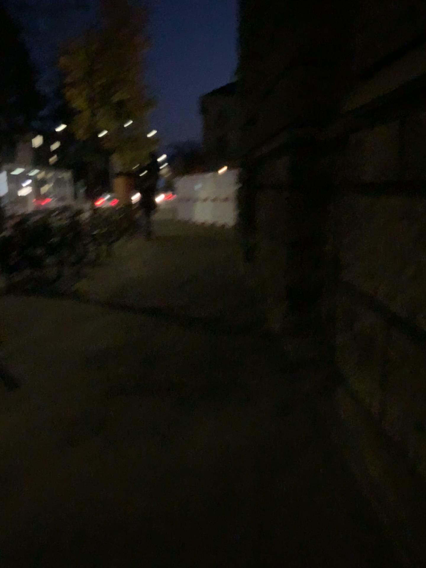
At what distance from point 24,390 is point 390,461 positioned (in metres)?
2.38

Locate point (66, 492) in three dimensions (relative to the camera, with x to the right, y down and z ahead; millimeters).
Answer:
(-656, 968, 2143)

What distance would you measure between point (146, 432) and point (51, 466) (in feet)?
1.73

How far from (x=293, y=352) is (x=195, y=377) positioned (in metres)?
0.85

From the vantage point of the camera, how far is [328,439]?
2523mm

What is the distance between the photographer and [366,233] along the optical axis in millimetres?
2236

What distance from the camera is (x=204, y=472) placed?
2.27m

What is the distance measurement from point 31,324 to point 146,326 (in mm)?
1230

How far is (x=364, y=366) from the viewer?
2.28 metres

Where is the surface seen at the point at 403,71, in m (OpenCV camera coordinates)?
(0.75, -0.80, 1.85)

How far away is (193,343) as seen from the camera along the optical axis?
4141mm

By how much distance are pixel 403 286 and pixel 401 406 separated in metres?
0.48

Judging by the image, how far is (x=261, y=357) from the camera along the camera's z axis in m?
3.75

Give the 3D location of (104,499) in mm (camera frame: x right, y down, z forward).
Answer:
(-474, 973, 2090)

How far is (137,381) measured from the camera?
3.36 metres

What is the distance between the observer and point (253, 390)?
3172 mm

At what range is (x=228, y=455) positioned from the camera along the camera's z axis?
2420mm
